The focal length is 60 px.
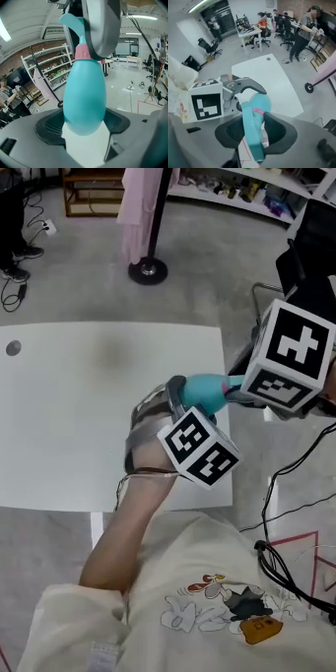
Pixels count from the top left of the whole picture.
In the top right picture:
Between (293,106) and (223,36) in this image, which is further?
(223,36)

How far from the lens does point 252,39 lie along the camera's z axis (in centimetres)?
172.3

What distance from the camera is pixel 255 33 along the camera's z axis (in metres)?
1.26

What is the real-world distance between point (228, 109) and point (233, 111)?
0.02 m

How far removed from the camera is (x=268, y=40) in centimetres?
204.6

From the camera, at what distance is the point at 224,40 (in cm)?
339.9

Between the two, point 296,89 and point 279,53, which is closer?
point 296,89

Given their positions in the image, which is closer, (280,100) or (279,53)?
(280,100)

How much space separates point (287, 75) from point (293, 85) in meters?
0.32

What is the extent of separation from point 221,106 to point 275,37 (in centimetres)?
352.9

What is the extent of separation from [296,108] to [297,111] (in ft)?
0.08

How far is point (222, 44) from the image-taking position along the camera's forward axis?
314.0cm

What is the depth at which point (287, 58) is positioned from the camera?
1616 mm

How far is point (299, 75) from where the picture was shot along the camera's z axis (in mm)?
1302

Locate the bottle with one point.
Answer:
(259,101)

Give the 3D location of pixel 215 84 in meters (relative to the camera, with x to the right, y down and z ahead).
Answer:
(-0.069, 0.000, 0.097)

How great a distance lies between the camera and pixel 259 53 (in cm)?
193.6

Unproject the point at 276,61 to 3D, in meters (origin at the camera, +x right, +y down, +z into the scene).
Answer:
(0.301, -0.293, 0.652)
